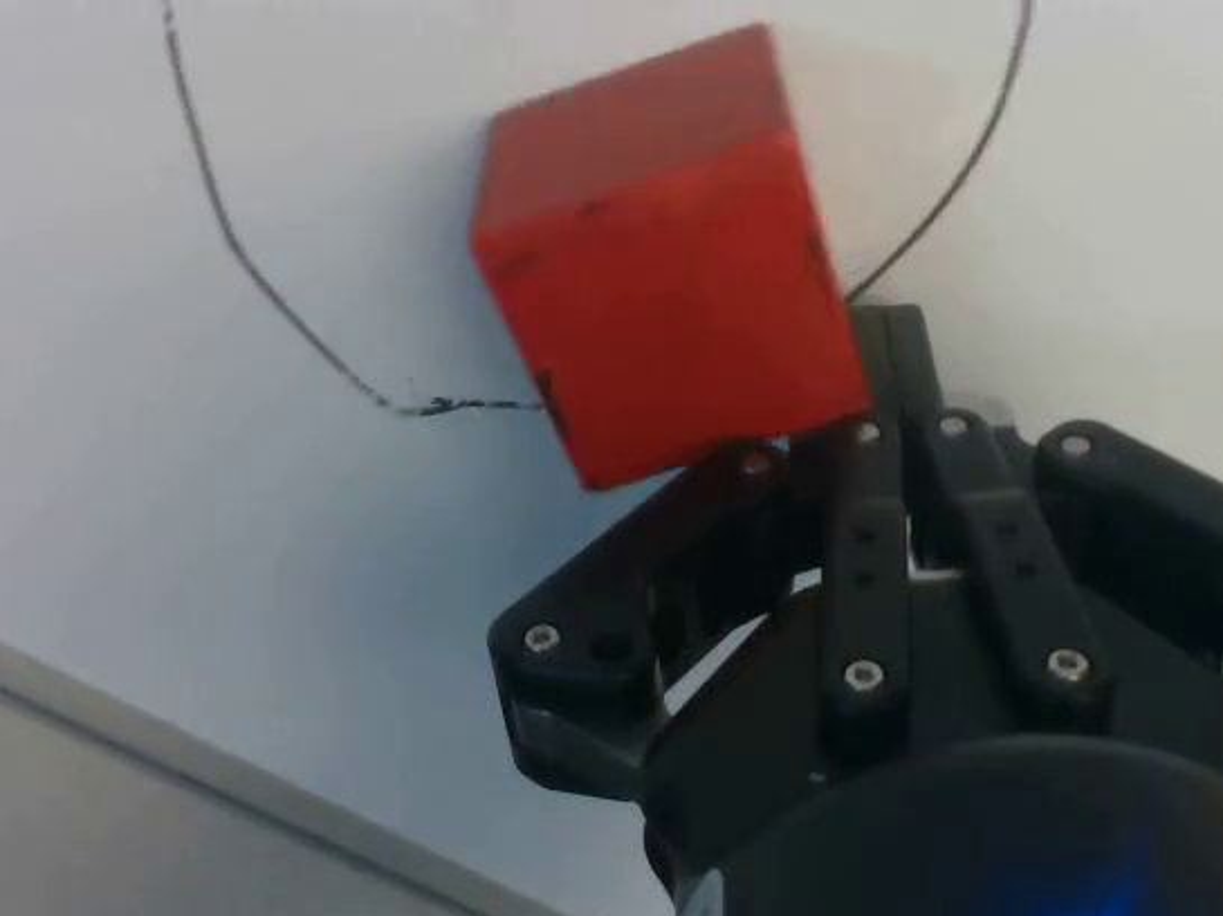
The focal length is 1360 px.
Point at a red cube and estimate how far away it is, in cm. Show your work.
Location: (651, 248)
Edges: (502, 308), (816, 217)
Apparent size = √((816 − 502)² + (308 − 217)²) = 327 px
Actual size ≈ 4.6 cm
Depth = focal length × actual size ÷ apparent size = 1360 × 4.6 ÷ 327 = 19.1 cm
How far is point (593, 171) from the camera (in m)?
0.193
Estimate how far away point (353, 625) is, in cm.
31.6
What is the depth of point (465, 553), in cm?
30.4
